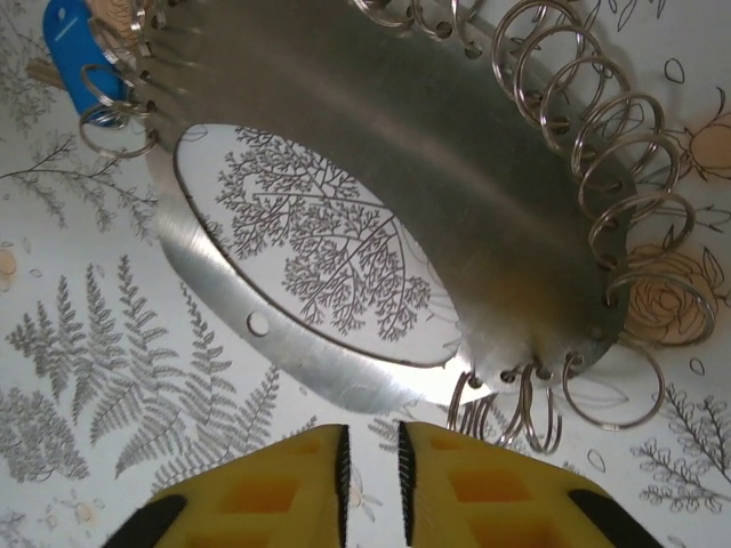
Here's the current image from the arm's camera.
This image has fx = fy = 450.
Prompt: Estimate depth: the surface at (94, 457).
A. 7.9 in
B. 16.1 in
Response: A

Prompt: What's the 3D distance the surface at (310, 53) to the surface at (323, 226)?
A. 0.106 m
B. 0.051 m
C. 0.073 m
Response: B

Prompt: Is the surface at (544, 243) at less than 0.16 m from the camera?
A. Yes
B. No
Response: A

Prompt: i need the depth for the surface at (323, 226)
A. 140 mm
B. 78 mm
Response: A

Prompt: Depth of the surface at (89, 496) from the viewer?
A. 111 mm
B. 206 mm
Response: B

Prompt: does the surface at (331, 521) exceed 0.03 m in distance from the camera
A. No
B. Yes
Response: B

